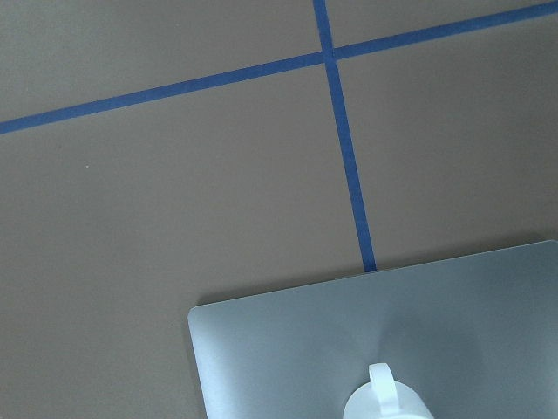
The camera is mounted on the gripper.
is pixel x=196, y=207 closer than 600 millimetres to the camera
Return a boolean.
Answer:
true
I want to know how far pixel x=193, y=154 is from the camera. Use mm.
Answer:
339 millimetres
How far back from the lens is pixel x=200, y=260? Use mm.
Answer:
340 millimetres
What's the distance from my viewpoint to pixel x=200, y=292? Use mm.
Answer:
341 millimetres
